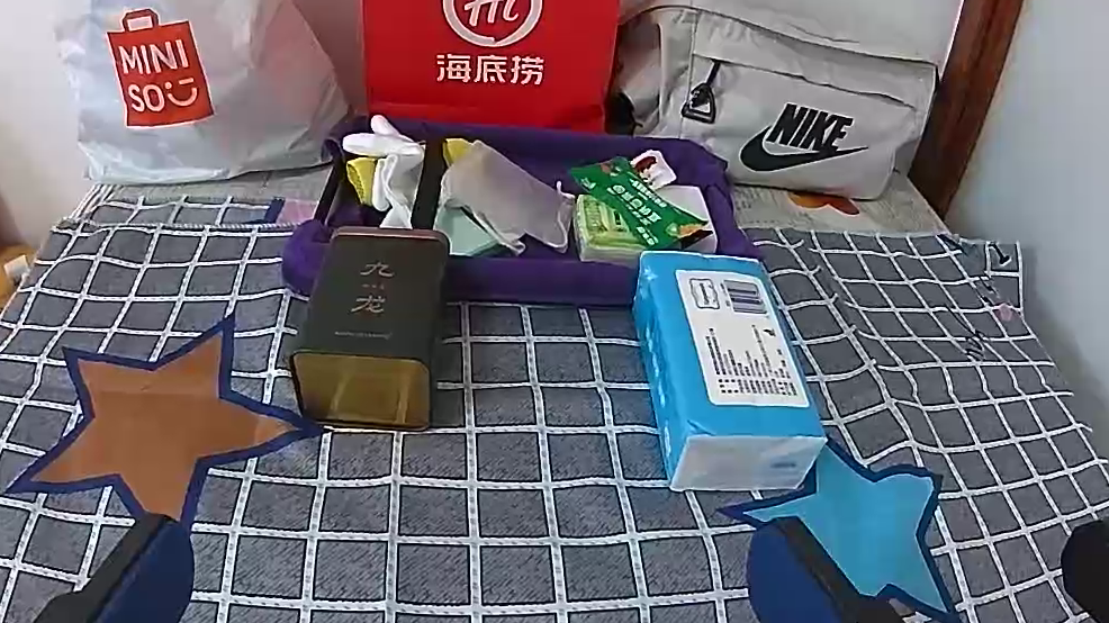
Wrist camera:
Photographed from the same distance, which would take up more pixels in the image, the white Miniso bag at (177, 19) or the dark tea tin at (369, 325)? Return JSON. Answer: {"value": "the white Miniso bag"}
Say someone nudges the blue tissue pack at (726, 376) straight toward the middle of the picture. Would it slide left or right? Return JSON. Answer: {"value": "left"}
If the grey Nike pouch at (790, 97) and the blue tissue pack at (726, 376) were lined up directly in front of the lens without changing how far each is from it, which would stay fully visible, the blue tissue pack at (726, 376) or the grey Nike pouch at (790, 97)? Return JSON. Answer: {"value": "the blue tissue pack"}
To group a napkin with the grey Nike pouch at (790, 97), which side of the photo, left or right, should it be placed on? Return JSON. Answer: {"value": "right"}
